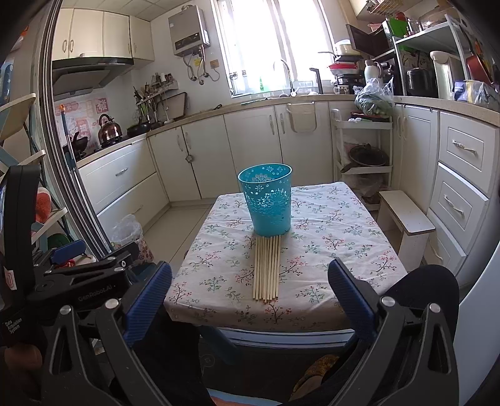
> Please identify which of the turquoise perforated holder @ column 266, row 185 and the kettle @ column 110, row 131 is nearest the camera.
The turquoise perforated holder is nearer.
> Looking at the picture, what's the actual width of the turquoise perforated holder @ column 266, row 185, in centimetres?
Close to 10.5cm.
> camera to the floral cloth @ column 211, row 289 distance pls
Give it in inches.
14.1in or so.
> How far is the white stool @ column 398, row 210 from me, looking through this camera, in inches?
27.5in from the camera.
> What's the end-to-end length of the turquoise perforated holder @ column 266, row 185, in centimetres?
19.3cm end to end.
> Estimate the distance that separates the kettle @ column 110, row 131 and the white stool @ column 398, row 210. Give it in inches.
Approximately 82.3in.
